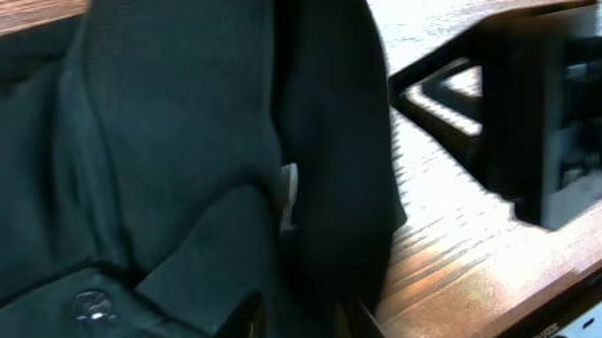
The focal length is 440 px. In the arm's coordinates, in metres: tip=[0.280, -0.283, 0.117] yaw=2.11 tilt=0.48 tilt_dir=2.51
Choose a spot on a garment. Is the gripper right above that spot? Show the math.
Garment: pixel (87, 137)
Going straight down, the gripper lands at: (187, 161)
Error right in the image ≈ -0.041 m
Error up in the image ≈ 0.022 m
Image right, in the arm's axes = (cos(yaw), sin(yaw)) = (cos(2.11), sin(2.11)) = (-0.513, 0.858)
Image up, in the arm's axes = (-sin(yaw), cos(yaw)) = (-0.858, -0.513)
Move = error right × image right + error up × image up = -0.041 × (-0.513, 0.858) + 0.022 × (-0.858, -0.513) = (0.002, -0.046) m
Goal = tip + move = (0.280, -0.283) + (0.002, -0.046) = (0.282, -0.329) m
Length of the move = √(0.002² + (-0.046)²) = 0.046 m
Lined up (within 0.02 m)? 0.046 ≥ 0.02, so no
